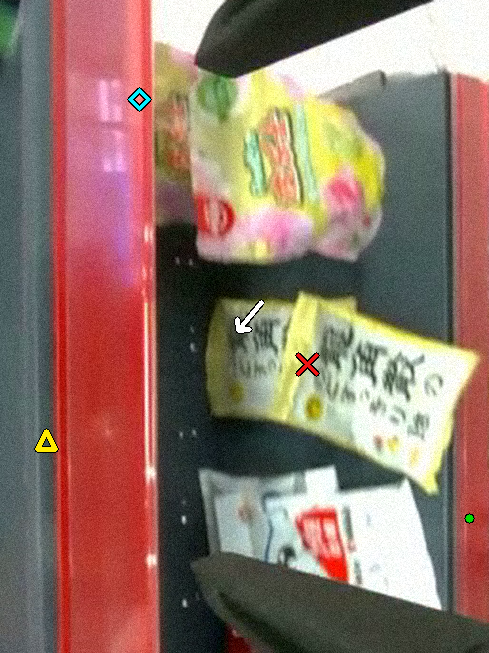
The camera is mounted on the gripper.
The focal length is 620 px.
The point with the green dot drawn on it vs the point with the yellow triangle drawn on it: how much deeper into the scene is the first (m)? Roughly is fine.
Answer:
0.31 meters
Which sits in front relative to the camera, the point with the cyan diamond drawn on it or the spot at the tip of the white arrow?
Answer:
the point with the cyan diamond drawn on it
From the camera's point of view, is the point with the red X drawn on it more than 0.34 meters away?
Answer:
yes
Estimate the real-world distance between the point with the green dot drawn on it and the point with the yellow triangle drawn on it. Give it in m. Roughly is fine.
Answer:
0.44 meters
